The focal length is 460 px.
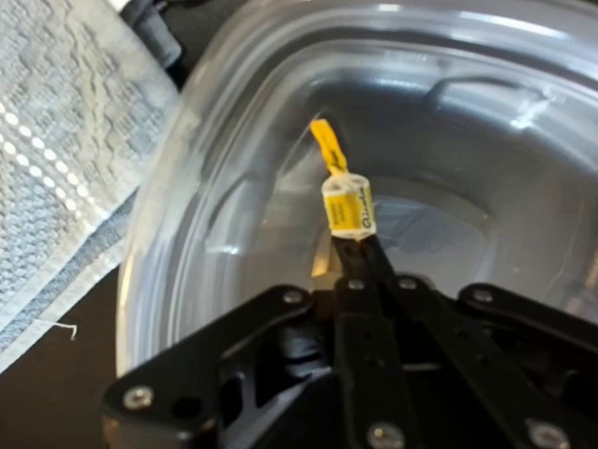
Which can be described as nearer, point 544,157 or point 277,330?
point 277,330

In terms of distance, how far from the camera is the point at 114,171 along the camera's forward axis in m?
0.153

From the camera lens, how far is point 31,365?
20.4cm

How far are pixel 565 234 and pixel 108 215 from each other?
16.5 centimetres

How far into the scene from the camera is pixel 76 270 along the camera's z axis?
0.180 m

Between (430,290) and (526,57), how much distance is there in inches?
2.96

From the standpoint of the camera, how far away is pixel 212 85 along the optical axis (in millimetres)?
145

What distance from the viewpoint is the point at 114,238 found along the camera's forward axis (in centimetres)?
17.5

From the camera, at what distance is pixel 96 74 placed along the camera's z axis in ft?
0.466

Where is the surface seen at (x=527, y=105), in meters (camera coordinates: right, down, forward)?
(0.073, -0.038, 0.150)

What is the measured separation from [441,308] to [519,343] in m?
0.021

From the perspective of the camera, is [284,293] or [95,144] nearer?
[284,293]

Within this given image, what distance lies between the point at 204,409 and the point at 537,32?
13.2cm

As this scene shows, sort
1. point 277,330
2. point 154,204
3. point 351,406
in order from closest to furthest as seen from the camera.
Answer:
point 351,406, point 277,330, point 154,204

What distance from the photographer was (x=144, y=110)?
143 mm

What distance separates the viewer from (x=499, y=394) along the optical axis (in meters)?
0.080

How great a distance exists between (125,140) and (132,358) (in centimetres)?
8.1

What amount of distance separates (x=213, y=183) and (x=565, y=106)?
0.116m

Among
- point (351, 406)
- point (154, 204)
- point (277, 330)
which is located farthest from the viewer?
point (154, 204)

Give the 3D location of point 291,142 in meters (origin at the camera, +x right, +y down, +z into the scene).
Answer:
(-0.003, -0.029, 0.160)

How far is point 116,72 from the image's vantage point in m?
0.139

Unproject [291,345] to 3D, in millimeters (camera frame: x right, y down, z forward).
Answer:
(-2, 32, 121)
